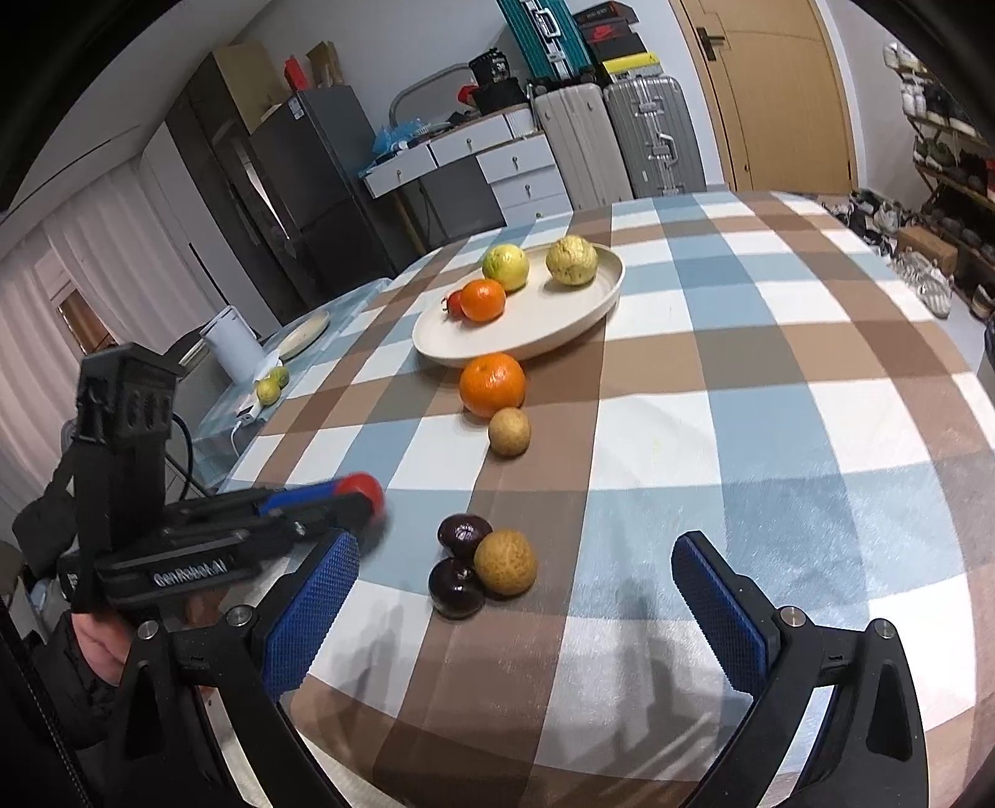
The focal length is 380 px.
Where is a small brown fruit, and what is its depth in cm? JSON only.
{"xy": [509, 430], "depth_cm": 20.5}
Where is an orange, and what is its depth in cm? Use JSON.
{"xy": [492, 383], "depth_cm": 22.6}
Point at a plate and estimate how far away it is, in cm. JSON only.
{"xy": [544, 315], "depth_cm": 31.3}
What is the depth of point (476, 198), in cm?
200.7
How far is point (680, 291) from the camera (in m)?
0.28
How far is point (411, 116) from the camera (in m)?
1.61
